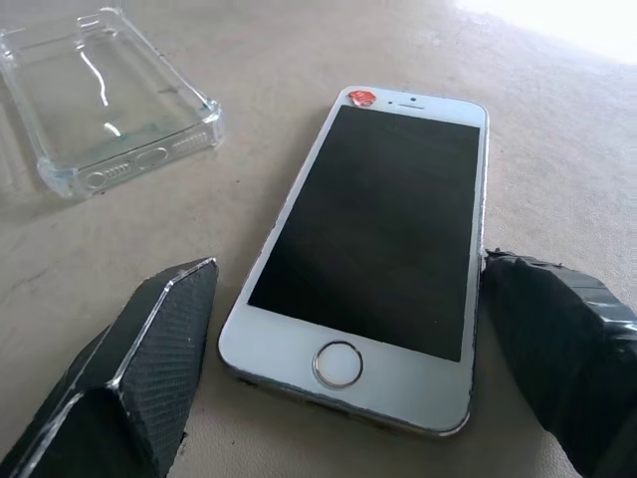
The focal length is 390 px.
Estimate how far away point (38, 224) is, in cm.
12.1
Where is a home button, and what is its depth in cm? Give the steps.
Location: (336, 363)
Endpoints: (321, 381), (354, 348)
Size in the image = sqrt((354 - 321)^2 + (381 - 348)^2) = 47 px
Physical size: about 1.0 cm
Distance from the camera = focal length * physical size / size in the image = 390 * 1.0 / 47 = 8.3 cm
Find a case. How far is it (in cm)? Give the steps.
Location: (109, 114)
Endpoints: (20, 113), (164, 59)
Size in the image = sqrt((164 - 20)^2 + (113 - 59)^2) = 154 px
Physical size: about 6.4 cm
Distance from the camera = focal length * physical size / size in the image = 390 * 6.4 / 154 = 16.2 cm
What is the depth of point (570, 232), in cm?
11.5
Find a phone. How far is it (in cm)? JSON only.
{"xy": [352, 316], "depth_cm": 9.1}
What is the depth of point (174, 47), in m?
0.188
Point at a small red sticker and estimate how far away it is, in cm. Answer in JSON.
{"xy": [361, 99], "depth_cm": 14.1}
